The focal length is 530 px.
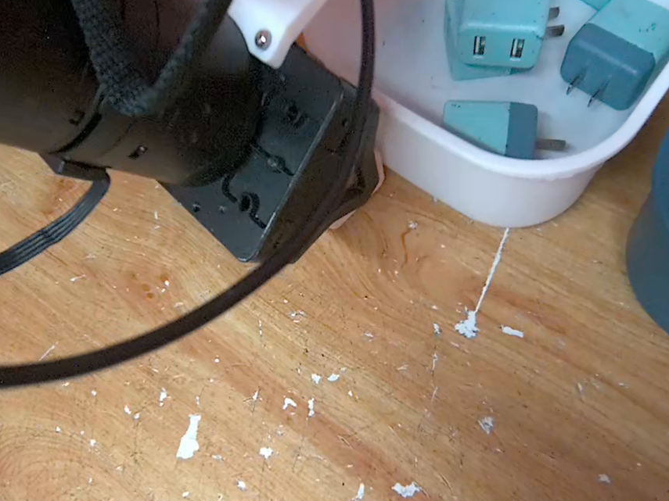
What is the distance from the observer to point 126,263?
289 millimetres

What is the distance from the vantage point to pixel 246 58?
0.174 metres

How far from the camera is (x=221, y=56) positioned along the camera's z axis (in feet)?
0.534

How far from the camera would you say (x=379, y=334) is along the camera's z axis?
254mm

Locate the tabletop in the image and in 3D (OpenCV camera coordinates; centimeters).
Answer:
(330, 377), at (-0.2, 5.7, 24.7)

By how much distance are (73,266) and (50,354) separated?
48 mm

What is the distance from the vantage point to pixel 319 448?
23.2 centimetres

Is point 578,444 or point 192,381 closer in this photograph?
point 578,444

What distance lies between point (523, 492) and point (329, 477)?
0.272 feet

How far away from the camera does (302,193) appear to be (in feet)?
0.596

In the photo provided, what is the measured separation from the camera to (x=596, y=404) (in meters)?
0.228

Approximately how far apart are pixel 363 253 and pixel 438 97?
101 mm

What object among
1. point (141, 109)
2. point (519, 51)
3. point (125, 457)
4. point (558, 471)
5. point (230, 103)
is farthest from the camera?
point (519, 51)

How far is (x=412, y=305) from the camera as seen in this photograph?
25.9 centimetres

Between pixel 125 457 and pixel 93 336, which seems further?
pixel 93 336

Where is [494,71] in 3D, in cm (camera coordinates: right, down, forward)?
(8.7, -9.0, 29.9)

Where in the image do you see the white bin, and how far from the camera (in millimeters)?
[492,197], 238 millimeters

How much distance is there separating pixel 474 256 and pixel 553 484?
0.105 metres

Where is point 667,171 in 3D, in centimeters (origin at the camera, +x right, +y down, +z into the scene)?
(12.4, -2.6, 20.0)
